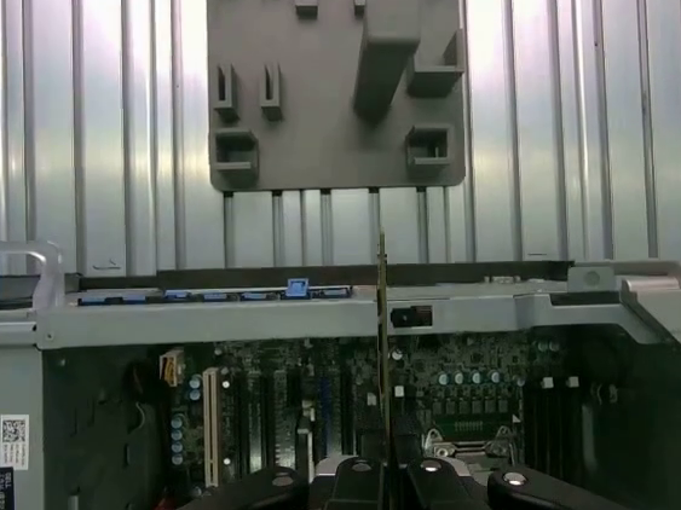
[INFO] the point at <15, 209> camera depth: 39.1 cm
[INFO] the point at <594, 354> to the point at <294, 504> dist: 31.9 cm
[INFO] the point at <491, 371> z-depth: 37.1 cm
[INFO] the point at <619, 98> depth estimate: 39.8 cm
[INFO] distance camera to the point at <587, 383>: 36.6 cm
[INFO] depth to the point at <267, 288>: 35.9 cm
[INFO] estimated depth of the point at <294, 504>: 10.4 cm
